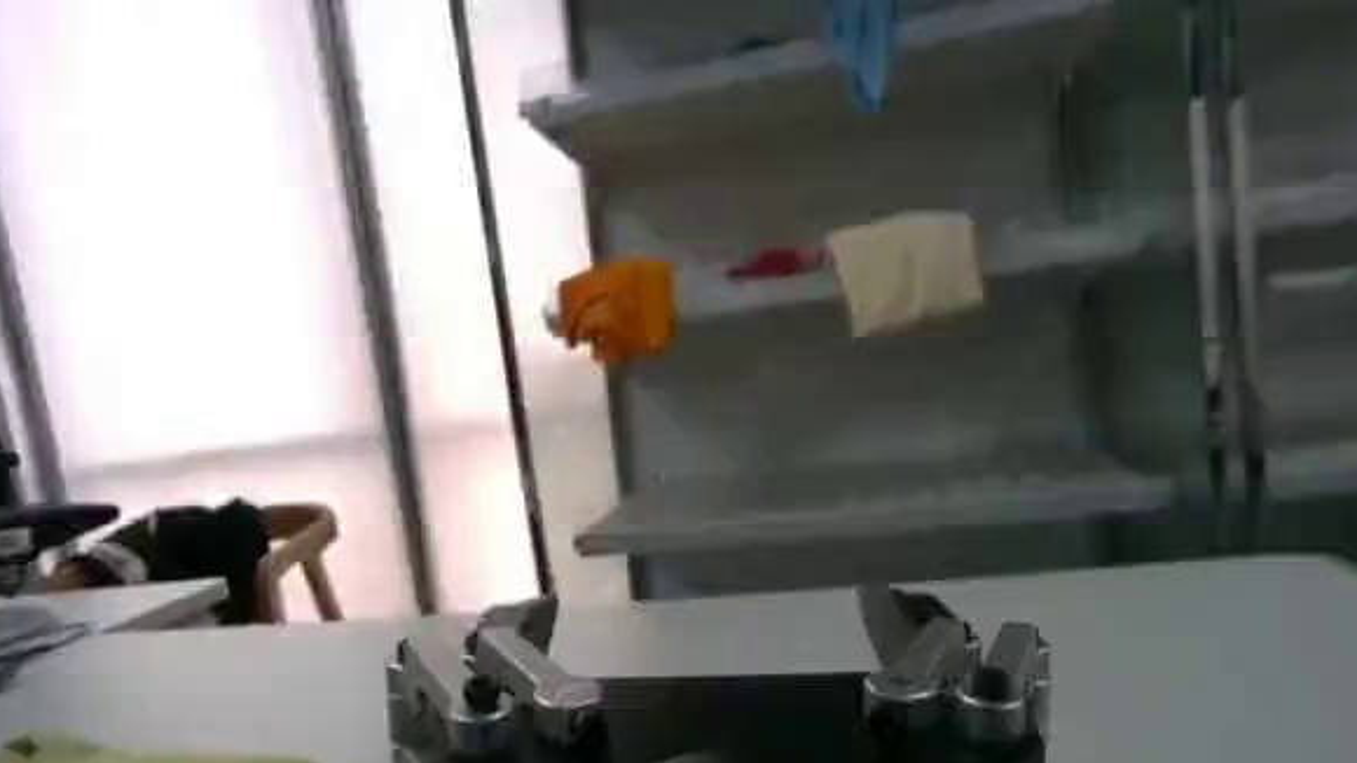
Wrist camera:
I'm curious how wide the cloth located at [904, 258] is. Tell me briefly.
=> About 19.2 cm across.
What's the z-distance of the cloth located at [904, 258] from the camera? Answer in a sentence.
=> Its depth is about 111.8 cm.
